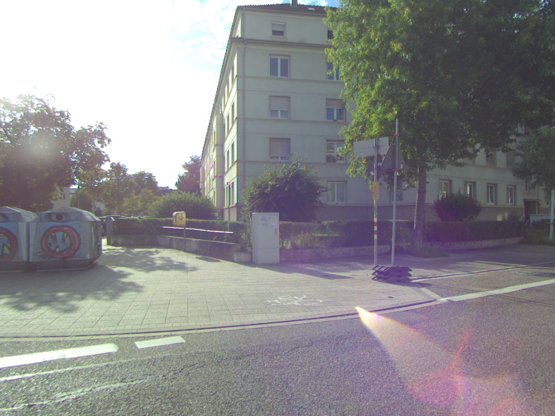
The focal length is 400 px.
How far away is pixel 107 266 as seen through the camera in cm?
980

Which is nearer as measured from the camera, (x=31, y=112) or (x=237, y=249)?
(x=237, y=249)

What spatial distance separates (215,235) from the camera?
13171 millimetres

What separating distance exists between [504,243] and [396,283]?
45.1 ft

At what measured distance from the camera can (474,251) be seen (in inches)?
617

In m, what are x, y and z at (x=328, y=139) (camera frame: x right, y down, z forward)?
(3.82, -5.05, 30.61)

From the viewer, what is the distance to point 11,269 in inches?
374

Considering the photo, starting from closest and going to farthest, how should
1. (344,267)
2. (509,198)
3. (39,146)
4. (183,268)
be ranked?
1. (183,268)
2. (344,267)
3. (39,146)
4. (509,198)

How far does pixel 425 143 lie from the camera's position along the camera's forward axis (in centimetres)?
1522

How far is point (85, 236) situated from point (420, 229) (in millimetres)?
12614

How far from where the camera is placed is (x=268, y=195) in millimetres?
17055

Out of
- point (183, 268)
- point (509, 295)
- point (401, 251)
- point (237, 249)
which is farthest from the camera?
point (401, 251)

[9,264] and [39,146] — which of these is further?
[39,146]

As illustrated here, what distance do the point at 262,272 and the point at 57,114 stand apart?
49.2 feet

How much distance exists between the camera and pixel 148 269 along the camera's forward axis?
370 inches

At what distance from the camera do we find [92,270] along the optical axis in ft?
30.7

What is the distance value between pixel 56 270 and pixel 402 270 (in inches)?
319

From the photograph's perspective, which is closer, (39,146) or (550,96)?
(550,96)

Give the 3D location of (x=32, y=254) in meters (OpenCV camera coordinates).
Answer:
(-6.23, 1.14, 9.81)

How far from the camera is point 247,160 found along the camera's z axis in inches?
1138

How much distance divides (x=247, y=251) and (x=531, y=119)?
944 cm

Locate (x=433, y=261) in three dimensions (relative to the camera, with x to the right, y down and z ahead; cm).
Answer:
(477, 157, 1260)

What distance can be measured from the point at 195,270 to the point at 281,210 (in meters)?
8.34
